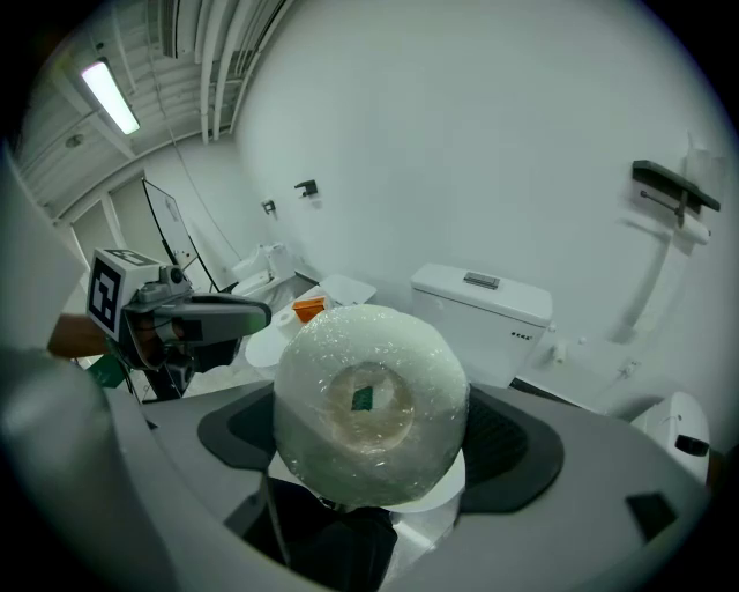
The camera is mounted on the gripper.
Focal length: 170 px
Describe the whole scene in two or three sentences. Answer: A wide-angle view shows a room with white walls, exposed pipes on the ceiling and a bright light, with several white toilets set along the wall. Two gripper jaws clasp a shiny wrapped roll in the foreground, and another gripper with a black-and-white marker is visible on the left. On the right, a dark shelf with a paper roll hanging beneath it is mounted on the wall.
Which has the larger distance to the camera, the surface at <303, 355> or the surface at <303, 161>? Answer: the surface at <303, 161>
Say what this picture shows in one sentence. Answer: A gripper holds a plastic-wrapped white roll in front of a white toilet, in a white-walled room with more toilets in the background.
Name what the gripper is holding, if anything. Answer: A plastic-wrapped white paper roll
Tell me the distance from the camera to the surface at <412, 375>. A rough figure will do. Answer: 3 inches
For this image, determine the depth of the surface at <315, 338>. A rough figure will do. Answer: 4 inches
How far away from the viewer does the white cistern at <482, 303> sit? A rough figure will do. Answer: 14 inches
